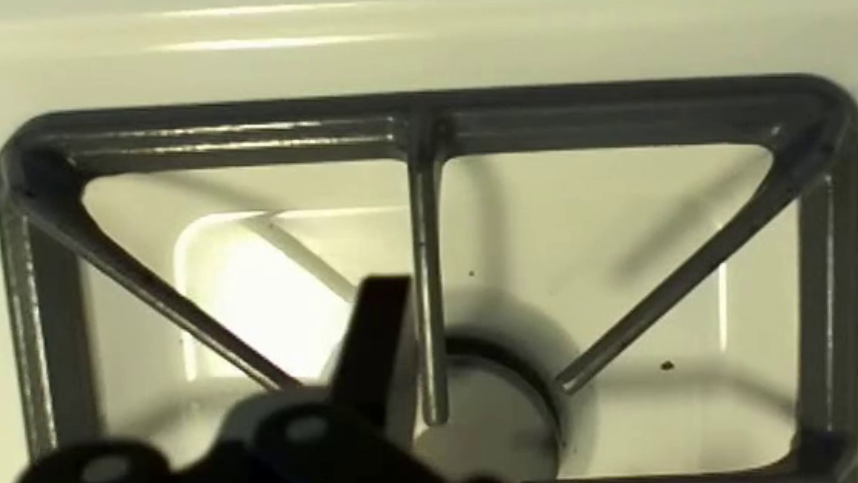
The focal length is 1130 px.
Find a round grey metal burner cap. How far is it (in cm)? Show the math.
Location: (495, 442)
Edge pixels: (450, 404), (560, 439)
Apparent size = √((560 − 450)² + (439 − 404)²) = 115 px
True size ≈ 3.7 cm
Distance from the camera = focal length × true size ÷ apparent size = 1130 × 3.7 ÷ 115 = 36.4 cm
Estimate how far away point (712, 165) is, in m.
0.374
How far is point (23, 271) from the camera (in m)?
0.355
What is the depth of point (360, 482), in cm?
10.7
